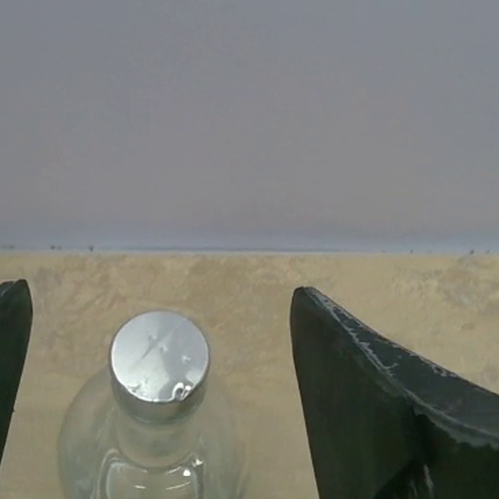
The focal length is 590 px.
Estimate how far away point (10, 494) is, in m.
0.38
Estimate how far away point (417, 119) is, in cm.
40.4
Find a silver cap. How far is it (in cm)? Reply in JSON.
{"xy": [158, 351], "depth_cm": 18.9}
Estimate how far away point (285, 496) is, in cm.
38.5
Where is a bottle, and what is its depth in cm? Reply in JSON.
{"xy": [167, 396], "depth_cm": 17.9}
